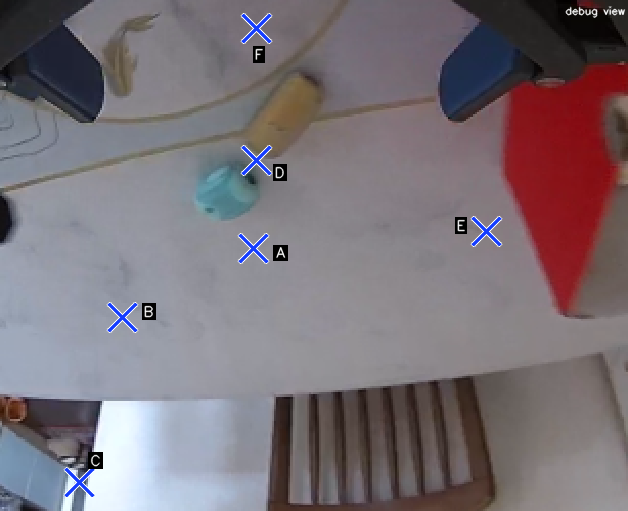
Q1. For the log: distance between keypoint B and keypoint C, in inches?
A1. 113 inches

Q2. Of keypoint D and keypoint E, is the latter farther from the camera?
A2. yes

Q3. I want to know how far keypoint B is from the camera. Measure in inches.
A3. 16 inches

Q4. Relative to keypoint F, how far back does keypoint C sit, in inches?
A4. 97 inches

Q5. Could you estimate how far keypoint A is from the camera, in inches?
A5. 14 inches

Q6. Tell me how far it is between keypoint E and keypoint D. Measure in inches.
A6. 6 inches

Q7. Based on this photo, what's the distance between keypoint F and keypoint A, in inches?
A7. 6 inches

